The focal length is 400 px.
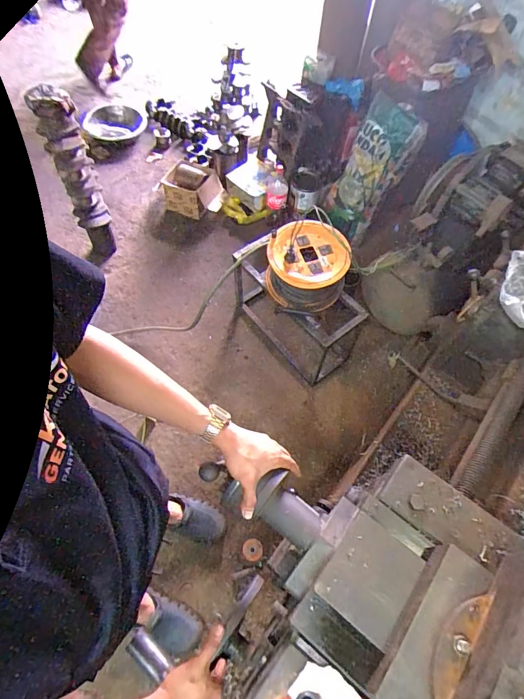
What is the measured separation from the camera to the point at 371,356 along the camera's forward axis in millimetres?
1710

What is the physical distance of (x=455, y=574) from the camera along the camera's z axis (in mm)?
533

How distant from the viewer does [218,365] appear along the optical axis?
173.9 centimetres

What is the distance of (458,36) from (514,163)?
2.155ft

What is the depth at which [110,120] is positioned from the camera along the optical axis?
7.198ft

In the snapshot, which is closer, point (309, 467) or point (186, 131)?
point (309, 467)

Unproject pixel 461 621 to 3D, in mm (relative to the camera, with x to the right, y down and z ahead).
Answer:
(244, 332, 491)

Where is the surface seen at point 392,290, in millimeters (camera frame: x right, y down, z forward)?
(508, -228, 1566)

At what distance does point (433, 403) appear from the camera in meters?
1.214

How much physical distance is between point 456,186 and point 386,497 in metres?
1.087

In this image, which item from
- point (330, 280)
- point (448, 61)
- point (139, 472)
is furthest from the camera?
point (448, 61)

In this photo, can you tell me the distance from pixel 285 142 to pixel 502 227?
112.0cm

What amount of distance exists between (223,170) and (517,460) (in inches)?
68.75

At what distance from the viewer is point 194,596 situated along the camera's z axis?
1278mm

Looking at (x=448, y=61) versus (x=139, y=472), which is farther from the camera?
(x=448, y=61)

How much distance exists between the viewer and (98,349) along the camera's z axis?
0.483 meters

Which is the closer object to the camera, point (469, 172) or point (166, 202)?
point (469, 172)

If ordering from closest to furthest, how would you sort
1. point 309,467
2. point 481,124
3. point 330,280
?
point 330,280 → point 309,467 → point 481,124

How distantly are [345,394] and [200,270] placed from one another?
0.914 metres

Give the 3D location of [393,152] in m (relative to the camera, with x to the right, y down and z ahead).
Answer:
(0.570, -0.851, 1.739)

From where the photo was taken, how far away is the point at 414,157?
176.8cm

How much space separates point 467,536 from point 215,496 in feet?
3.351

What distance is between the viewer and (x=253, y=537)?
1.397 meters
